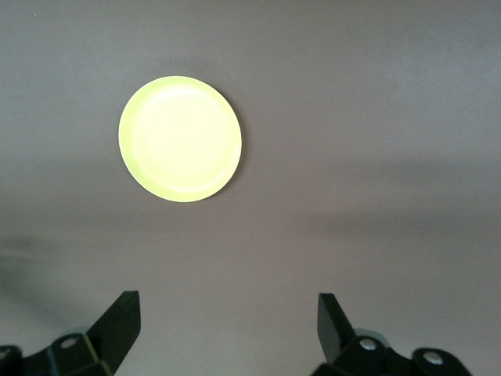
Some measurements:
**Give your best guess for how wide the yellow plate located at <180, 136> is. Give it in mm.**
185 millimetres.

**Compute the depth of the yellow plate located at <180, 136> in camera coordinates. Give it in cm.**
45.8 centimetres.

